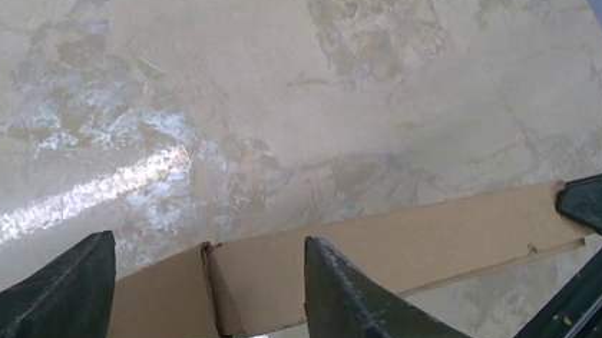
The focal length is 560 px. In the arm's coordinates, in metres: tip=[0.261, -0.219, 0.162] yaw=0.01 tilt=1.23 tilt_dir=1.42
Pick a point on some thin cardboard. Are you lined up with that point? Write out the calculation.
Thin cardboard: pixel (237, 290)
Spot straight below the gripper: (86, 300)
Error right in the picture ≈ 0.019 m
Error up in the picture ≈ -0.008 m
Picture right, in the arm's axes = (cos(yaw), sin(yaw)) = (cos(0.01), sin(0.01)) = (1.000, 0.010)
Picture up, in the arm's axes = (-sin(yaw), cos(yaw)) = (-0.010, 1.000)
Move = error right × picture right + error up × picture up = 0.019 × (1.000, 0.010) + (-0.008) × (-0.010, 1.000) = (0.019, -0.008) m
Goal = tip + move = (0.261, -0.219) + (0.019, -0.008) = (0.280, -0.227) m
Distance to move = √(0.019² + (-0.008)²) = 0.021 m
Lined up (within 0.02 m)? 0.021 ≥ 0.02, so no
